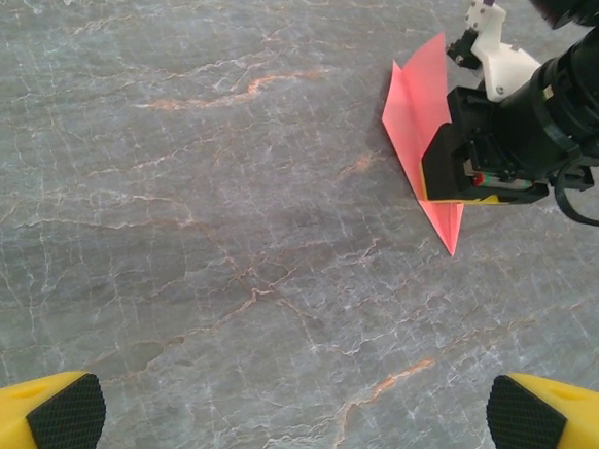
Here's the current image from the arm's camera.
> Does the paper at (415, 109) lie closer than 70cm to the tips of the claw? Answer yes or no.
yes
